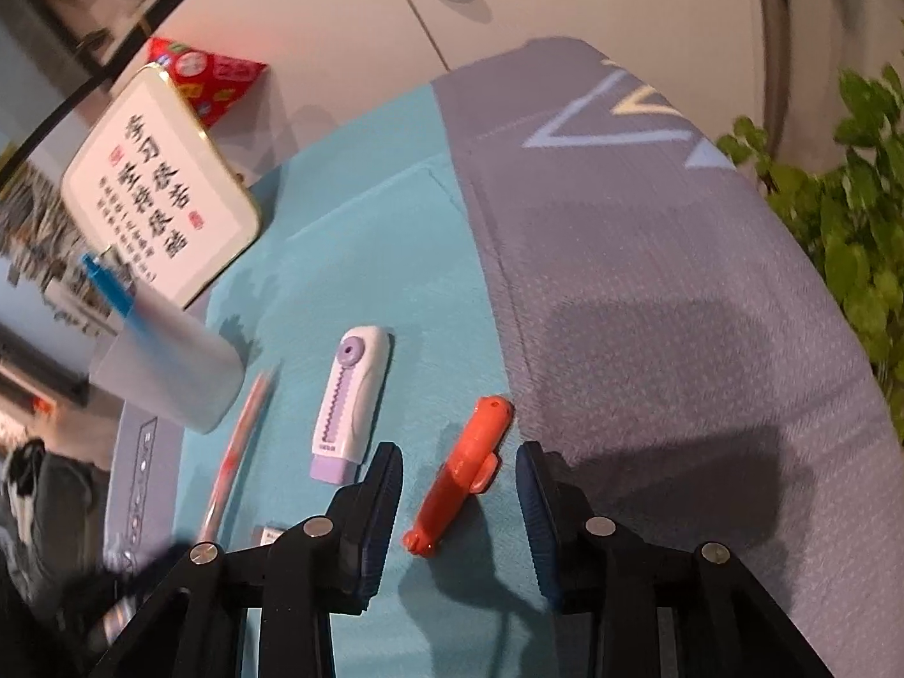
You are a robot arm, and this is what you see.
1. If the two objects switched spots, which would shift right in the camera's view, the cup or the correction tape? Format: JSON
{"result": "the cup"}
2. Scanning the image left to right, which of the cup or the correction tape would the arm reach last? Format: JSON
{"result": "the correction tape"}
